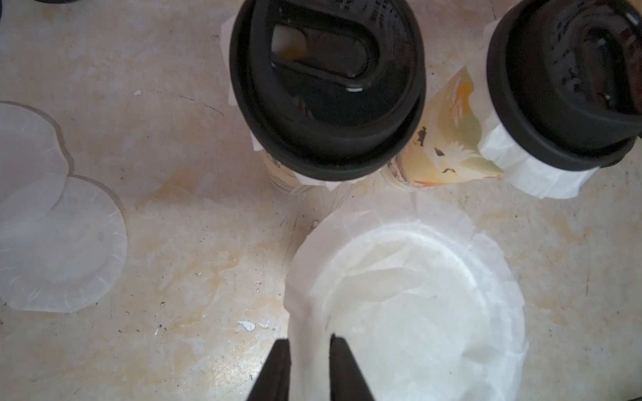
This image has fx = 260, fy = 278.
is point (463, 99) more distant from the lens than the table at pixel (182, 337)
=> No
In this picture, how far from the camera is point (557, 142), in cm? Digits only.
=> 13.0
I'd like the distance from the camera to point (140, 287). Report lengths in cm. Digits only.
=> 23.8
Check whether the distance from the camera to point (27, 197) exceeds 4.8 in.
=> Yes
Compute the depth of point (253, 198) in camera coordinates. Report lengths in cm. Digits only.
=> 26.9
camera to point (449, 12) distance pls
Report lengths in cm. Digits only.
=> 34.8
